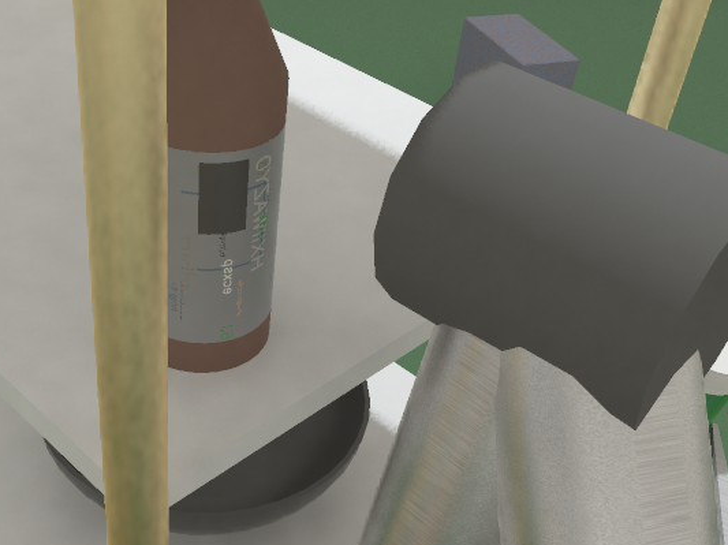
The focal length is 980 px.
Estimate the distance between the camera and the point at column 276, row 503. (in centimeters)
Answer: 50.4
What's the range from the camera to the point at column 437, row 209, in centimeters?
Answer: 28.9
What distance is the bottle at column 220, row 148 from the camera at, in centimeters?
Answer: 31.9
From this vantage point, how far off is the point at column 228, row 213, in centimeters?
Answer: 33.4
